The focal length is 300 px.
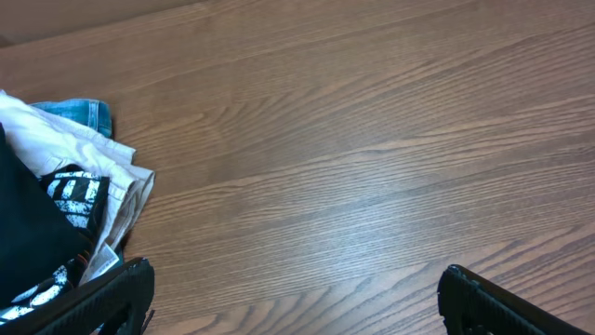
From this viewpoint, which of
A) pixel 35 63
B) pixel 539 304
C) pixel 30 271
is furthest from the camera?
pixel 35 63

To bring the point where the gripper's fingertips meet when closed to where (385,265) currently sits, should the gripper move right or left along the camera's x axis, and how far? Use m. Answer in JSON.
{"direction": "right", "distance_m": 0.103}

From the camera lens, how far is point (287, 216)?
0.387 metres

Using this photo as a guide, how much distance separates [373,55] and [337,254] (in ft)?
1.038

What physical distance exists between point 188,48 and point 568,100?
0.591 metres

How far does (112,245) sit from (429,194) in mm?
394

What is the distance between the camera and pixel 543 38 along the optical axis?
0.468 metres

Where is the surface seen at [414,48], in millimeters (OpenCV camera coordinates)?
(185, -191, 481)

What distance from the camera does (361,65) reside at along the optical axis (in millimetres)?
476

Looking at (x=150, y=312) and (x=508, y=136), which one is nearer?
(x=150, y=312)

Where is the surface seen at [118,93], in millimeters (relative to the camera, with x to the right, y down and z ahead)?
(-296, -123, 492)

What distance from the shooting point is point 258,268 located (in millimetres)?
364

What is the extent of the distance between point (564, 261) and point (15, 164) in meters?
0.601

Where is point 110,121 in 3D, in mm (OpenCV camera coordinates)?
(-278, -69, 443)

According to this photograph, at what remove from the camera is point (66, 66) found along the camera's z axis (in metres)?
0.528

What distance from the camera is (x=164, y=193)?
1.356 ft

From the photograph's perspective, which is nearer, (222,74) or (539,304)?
(539,304)

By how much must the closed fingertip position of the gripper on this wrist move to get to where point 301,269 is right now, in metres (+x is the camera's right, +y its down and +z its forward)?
(0.005, 0.087, 0.265)

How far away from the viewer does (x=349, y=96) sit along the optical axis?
45.4 cm

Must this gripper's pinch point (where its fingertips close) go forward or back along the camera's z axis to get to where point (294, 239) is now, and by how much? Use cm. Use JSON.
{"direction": "forward", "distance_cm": 28.0}

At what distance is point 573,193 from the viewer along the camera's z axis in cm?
37.0

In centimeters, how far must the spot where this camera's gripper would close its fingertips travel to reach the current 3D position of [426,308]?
30.3

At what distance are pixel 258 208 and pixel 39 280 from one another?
0.233 m

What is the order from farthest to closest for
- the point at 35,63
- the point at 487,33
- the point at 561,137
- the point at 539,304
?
1. the point at 35,63
2. the point at 487,33
3. the point at 561,137
4. the point at 539,304

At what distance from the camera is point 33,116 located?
36.8cm

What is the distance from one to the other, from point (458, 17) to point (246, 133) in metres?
0.403

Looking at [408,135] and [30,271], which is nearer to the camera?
[30,271]
